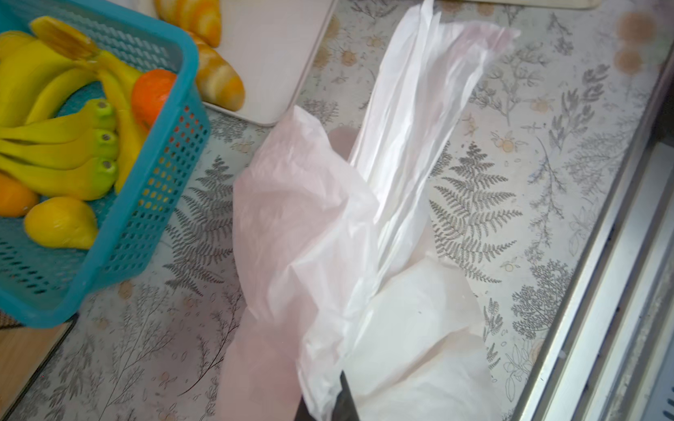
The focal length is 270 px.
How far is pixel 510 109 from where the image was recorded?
1.057ft

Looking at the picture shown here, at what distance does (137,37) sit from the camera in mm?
265

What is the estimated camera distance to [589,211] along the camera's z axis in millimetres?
295

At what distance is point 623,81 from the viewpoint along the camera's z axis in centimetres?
32.0

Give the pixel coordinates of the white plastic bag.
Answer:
(308, 233)

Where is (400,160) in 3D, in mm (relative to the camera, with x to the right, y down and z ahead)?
(26, -19, 116)

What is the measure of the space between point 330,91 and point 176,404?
1.247 ft

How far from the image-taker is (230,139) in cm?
34.0

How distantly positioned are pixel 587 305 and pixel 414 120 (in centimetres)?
29.4

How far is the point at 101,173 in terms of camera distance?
0.879ft

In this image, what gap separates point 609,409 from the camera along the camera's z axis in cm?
25.6

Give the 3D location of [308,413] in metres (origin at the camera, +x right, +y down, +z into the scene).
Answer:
(-0.007, 0.050, 0.068)

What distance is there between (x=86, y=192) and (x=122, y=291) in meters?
0.11

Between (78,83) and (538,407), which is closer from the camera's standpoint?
(538,407)

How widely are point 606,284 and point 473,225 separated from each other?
0.14 m

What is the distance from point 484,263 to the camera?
28.9 centimetres

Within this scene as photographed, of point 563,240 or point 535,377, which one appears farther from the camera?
point 563,240

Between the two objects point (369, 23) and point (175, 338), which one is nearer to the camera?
point (175, 338)
